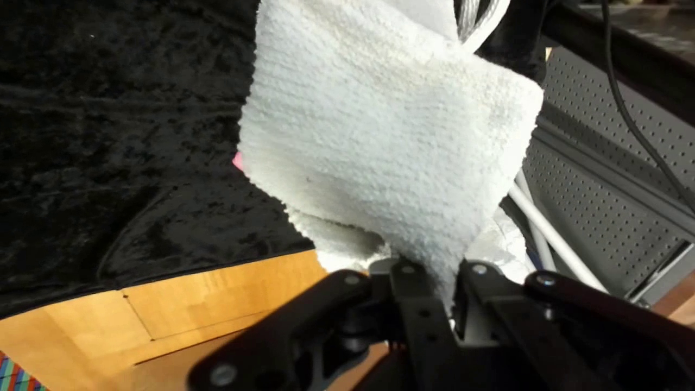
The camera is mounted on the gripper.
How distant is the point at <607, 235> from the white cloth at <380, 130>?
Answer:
around 41.3 inches
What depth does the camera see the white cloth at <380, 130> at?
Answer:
around 5.4 inches
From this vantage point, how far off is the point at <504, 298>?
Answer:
around 4.1 inches
